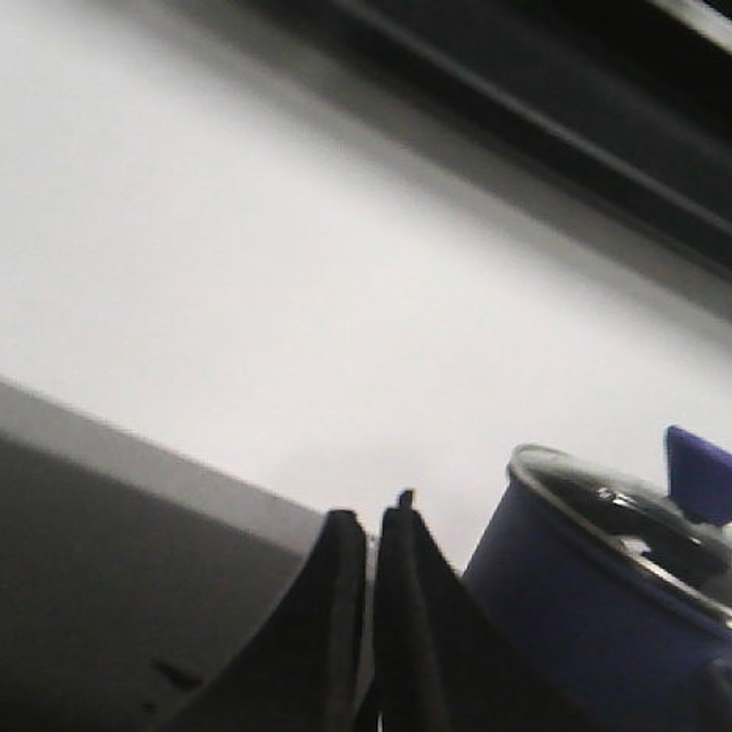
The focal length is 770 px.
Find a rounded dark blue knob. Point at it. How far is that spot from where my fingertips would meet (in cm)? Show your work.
Where the fingertips would meet: pixel (372, 564), depth ≈ 11.6 cm
Rounded dark blue knob: pixel (717, 486), depth ≈ 33.7 cm
Forward = object depth - fingertip depth = 33.7 - 11.6 = 22.1 cm
Right of the fingertips ≈ 14.8 cm
Down from the fingertips ≈ 2.8 cm
Distance = √(forward² + right² + down²) = √(22.1² + 14.8² + 2.8²) = 26.7 cm
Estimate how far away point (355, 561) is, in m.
0.09
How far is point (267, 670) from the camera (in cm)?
7.1
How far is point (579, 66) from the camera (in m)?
0.53
